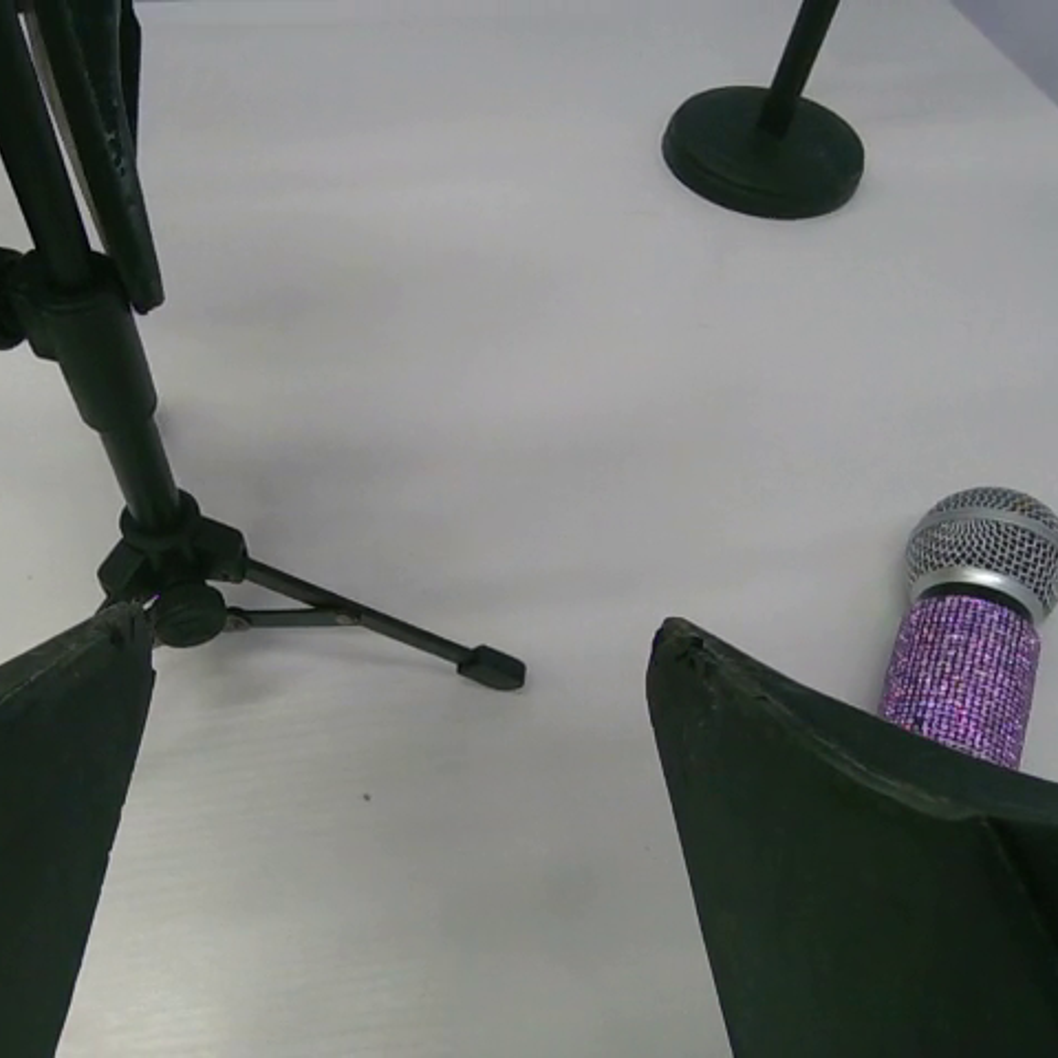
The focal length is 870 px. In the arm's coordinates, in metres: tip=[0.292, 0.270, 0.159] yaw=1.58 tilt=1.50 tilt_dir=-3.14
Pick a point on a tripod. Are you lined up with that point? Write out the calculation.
Tripod: at (177, 585)
Spot straight below the gripper: (370, 858)
Offset right in the picture ≈ -0.058 m
Offset up in the picture ≈ 0.060 m
Picture right, in the arm's axes = (cos(yaw), sin(yaw)) = (cos(1.58), sin(1.58)) = (-0.009, 1.000)
Picture up, in the arm's axes = (-sin(yaw), cos(yaw)) = (-1.000, -0.009)
Move = offset right · picture right + offset up · picture up = -0.058 · (-0.009, 1.000) + 0.060 · (-1.000, -0.009) = (-0.059, -0.059) m
New position = tip + move = (0.292, 0.270) + (-0.059, -0.059) = (0.233, 0.211) m
Length of the move = √((-0.059)² + (-0.059)²) = 0.083 m
Lined up (within 0.02 m)? 0.083 ≥ 0.02, so no
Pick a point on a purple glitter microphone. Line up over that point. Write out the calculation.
Purple glitter microphone: at (959, 640)
Spot straight below the gripper: (370, 858)
Offset right in the picture ≈ 0.185 m
Offset up in the picture ≈ 0.058 m
Picture right, in the arm's axes = (cos(yaw), sin(yaw)) = (cos(1.58), sin(1.58)) = (-0.009, 1.000)
Picture up, in the arm's axes = (-sin(yaw), cos(yaw)) = (-1.000, -0.009)
Move = offset right · picture right + offset up · picture up = 0.185 · (-0.009, 1.000) + 0.058 · (-1.000, -0.009) = (-0.060, 0.184) m
New position = tip + move = (0.292, 0.270) + (-0.060, 0.184) = (0.232, 0.454) m
Length of the move = √((-0.060)² + 0.184²) = 0.194 m
Lined up before the move (within 0.02 m)? 0.194 ≥ 0.02, so no
